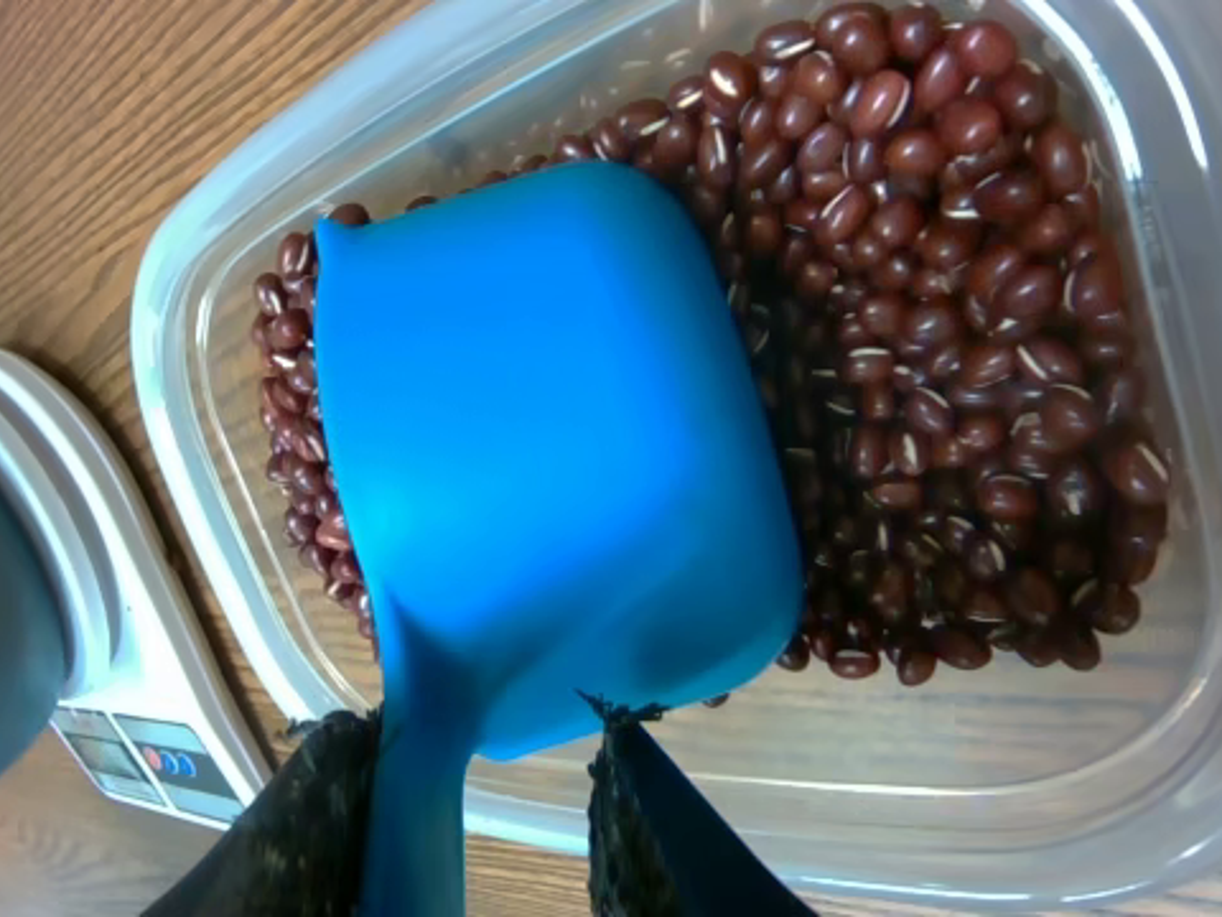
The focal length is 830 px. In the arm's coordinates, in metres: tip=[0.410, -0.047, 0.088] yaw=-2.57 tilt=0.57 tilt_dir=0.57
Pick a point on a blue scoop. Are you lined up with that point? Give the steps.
Blue scoop: at (553, 459)
Spot straight below the gripper: (498, 757)
Gap right in the picture ≈ -0.001 m
Gap up in the picture ≈ 0.032 m
Picture right, in the arm's axes = (cos(yaw), sin(yaw)) = (cos(-2.57), sin(-2.57)) = (-0.841, -0.541)
Picture up, in the arm's axes = (-sin(yaw), cos(yaw)) = (0.541, -0.841)
Move = gap right * picture right + gap up * picture up = -0.001 * (-0.841, -0.541) + 0.032 * (0.541, -0.841) = (0.018, -0.026) m
Target = tip + move = (0.410, -0.047) + (0.018, -0.026) = (0.428, -0.073) m
Distance to move = sqrt(0.018^2 + (-0.026)^2) = 0.032 m
Lined up (within 0.02 m)? 0.032 >= 0.02, so no
